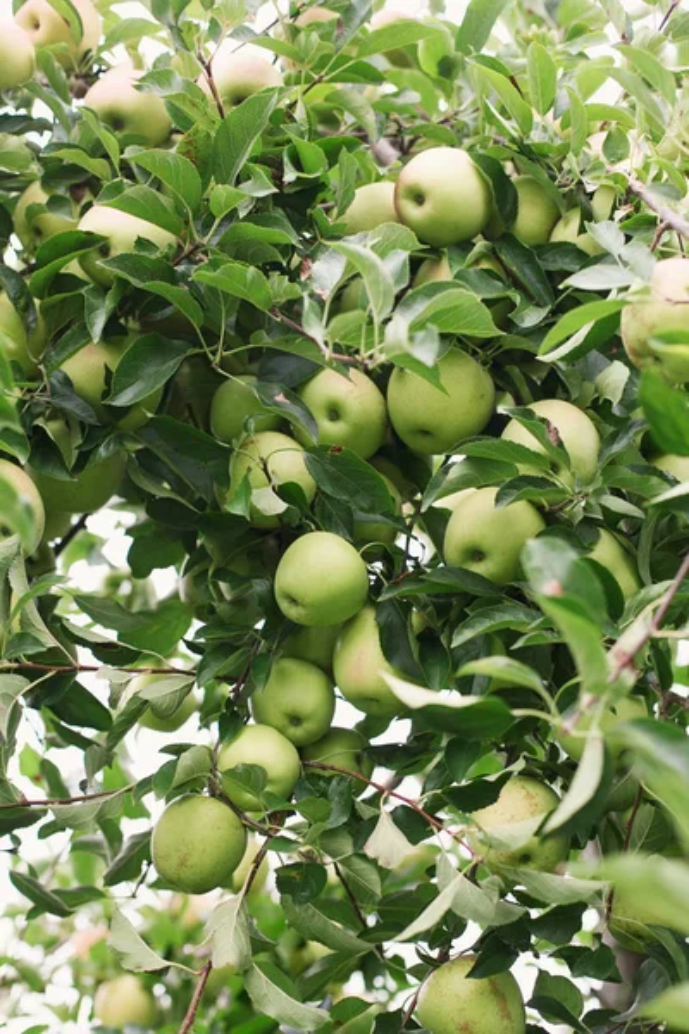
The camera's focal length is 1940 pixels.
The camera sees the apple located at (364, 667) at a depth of 1.38 m.
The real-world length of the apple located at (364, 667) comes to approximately 0.07 m.
